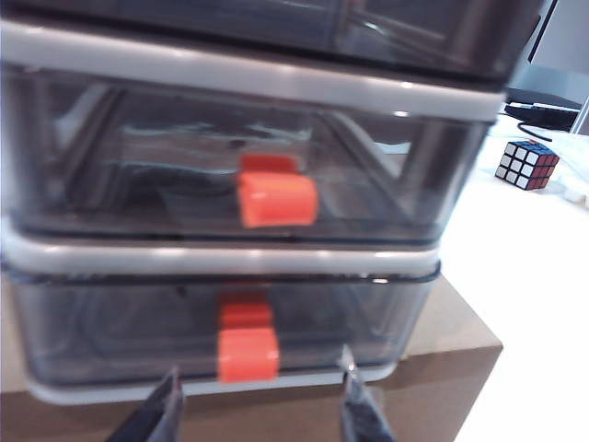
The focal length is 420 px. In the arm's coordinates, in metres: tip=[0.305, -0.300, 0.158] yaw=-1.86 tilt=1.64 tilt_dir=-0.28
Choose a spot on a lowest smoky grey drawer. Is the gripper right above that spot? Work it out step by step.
Lowest smoky grey drawer: pixel (121, 322)
Going straight down, the gripper lands: below the picture
Offset right in the picture ≈ -0.045 m
Offset up in the picture ≈ 0.033 m
Picture right, in the arm's axes = (cos(yaw), sin(yaw)) = (cos(-1.86), sin(-1.86)) = (-0.285, -0.958)
Picture up, in the arm's axes = (-sin(yaw), cos(yaw)) = (0.958, -0.285)
Move = offset right × picture right + offset up × picture up = -0.045 × (-0.285, -0.958) + 0.033 × (0.958, -0.285) = (0.044, 0.034) m
Goal = tip + move = (0.305, -0.300) + (0.044, 0.034) = (0.349, -0.266) m
Length of the move = √(0.044² + 0.034²) = 0.056 m
Lined up (within 0.02 m)? 0.056 ≥ 0.02, so no
